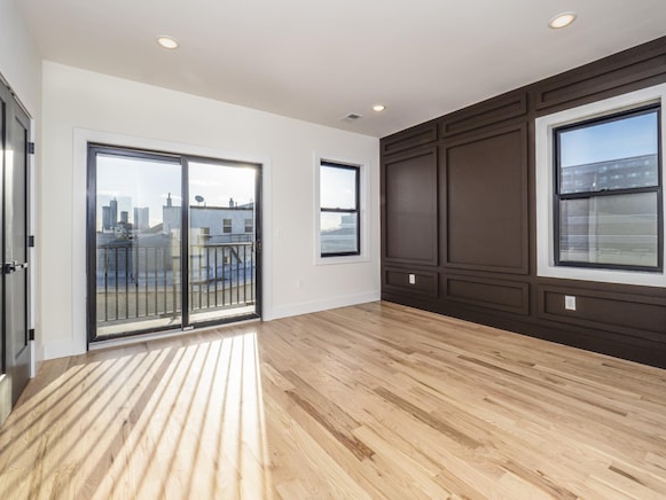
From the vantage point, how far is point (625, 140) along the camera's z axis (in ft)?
9.77

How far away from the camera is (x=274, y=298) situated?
437cm

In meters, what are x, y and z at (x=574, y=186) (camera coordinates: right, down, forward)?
(2.44, -0.64, 3.33)

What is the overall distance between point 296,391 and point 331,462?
0.78 metres

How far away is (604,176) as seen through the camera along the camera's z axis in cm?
312

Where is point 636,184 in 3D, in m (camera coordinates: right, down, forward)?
(2.69, -0.58, 2.91)

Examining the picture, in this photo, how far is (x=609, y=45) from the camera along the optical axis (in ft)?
9.05

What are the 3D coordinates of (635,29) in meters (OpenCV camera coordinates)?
(2.34, -1.71, 2.54)

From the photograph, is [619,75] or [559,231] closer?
[619,75]

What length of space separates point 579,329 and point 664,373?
0.66 metres

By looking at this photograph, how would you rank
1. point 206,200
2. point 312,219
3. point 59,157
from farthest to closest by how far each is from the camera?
1. point 312,219
2. point 206,200
3. point 59,157

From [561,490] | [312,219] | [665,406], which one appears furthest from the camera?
[312,219]

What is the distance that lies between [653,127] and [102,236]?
515 cm

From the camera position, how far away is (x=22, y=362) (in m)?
2.37

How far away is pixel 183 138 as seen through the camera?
144 inches

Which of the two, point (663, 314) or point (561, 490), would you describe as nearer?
point (561, 490)

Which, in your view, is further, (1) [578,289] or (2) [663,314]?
(1) [578,289]

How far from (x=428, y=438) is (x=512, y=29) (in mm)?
2954

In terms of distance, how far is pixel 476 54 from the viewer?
290cm

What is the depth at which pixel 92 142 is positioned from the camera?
321 cm

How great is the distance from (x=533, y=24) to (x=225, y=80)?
108 inches

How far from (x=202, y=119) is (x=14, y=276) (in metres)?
2.35

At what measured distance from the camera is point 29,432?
188cm
